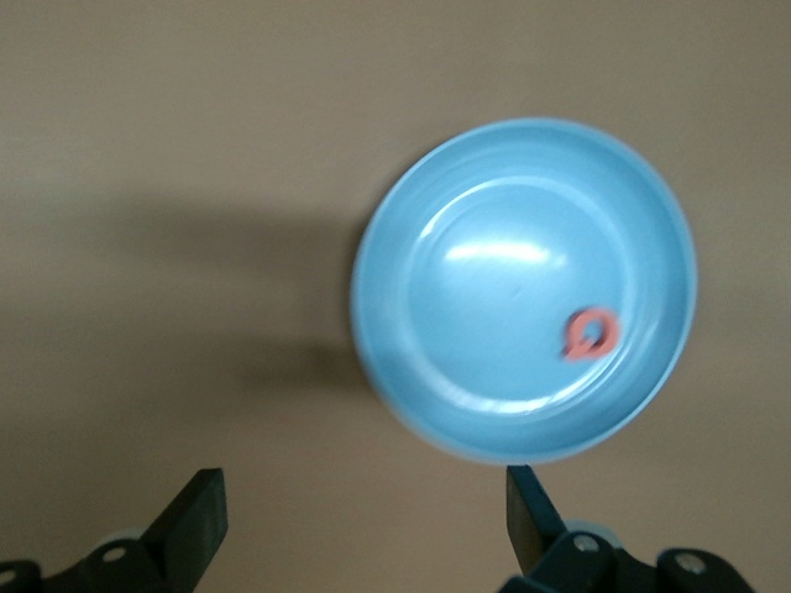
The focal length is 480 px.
- Find the blue plate and give the pixel.
- column 431, row 247
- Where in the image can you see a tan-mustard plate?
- can't see any tan-mustard plate
